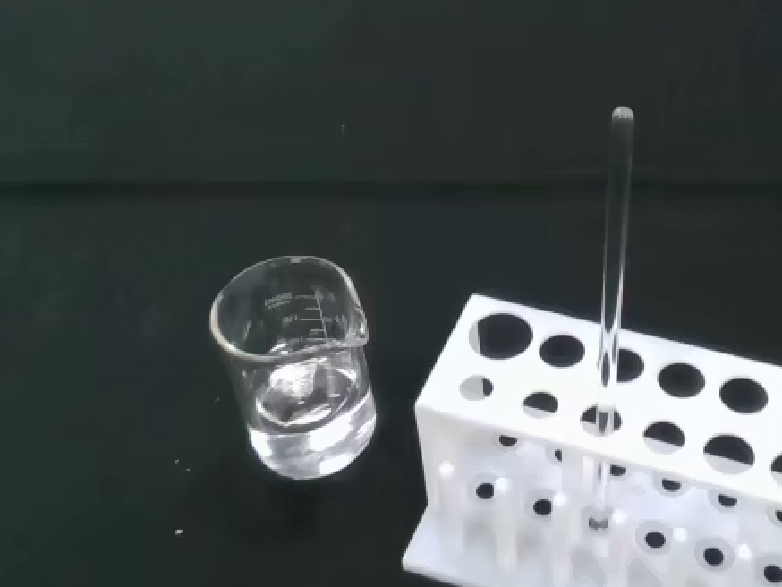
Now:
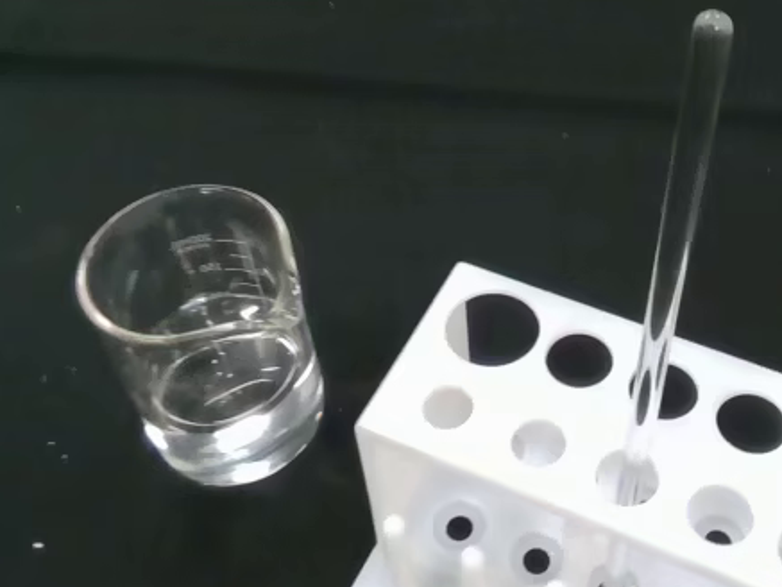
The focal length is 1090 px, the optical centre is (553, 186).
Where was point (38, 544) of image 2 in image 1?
[180, 529]
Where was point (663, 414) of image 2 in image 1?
[620, 379]
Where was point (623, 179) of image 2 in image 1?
[583, 240]
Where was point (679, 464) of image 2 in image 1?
[634, 409]
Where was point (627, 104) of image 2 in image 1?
[581, 185]
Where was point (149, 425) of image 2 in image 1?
[256, 434]
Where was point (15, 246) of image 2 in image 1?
[128, 325]
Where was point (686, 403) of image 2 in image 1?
[636, 371]
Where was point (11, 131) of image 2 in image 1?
[110, 242]
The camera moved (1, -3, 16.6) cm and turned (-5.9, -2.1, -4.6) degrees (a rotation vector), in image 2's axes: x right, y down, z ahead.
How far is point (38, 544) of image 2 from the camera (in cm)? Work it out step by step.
In image 1: (180, 529)
Lens distortion: small
With the camera's turn undone = (180, 529) rotated by (5.9, 2.1, 4.6) degrees = (212, 378)
Parallax in x = 212 − 38 = 174 px
Pixels from centre = 212 − 553 = -341 px
Depth = (focal length × move right − pixels from centre × move ahead) ÷ parallax = (1090 × 1 − (-341) × 16.6) ÷ 174 = (1090 − (-5660.6)) ÷ 174 = 6750.6 ÷ 174 = 38.8 cm
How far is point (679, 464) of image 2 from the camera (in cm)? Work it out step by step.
In image 1: (634, 409)
Lens distortion: small
With the camera's turn undone = (634, 409) rotated by (5.9, 2.1, 4.6) degrees = (659, 302)
Parallax in y = 302 − 464 = -162 px
Pixels from centre = 302 − 186 = 116 px
Depth = (focal length × move down − pixels from centre × move ahead) ÷ parallax = (1090 × (-3) − 116 × 16.6) ÷ (-162) = (-3270 − 1925.6) ÷ (-162) = -5195.6 ÷ (-162) = 32.1 cm
